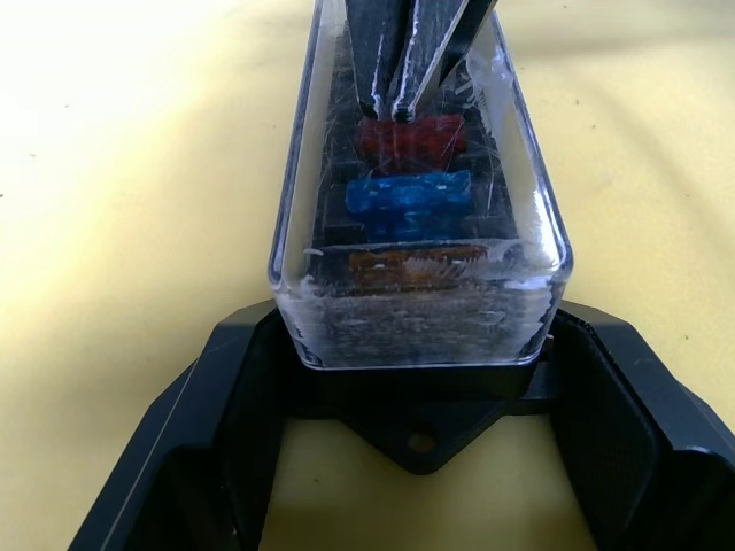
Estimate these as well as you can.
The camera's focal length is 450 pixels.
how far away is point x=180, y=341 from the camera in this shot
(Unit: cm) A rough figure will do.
roughly 10 cm
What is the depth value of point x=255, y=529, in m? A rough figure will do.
roughly 0.07 m
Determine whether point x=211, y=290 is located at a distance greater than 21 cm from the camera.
no
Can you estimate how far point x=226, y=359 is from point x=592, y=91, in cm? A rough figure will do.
roughly 14 cm
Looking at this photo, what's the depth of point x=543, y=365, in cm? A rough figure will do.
roughly 8 cm
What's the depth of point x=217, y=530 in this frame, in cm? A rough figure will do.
roughly 6 cm
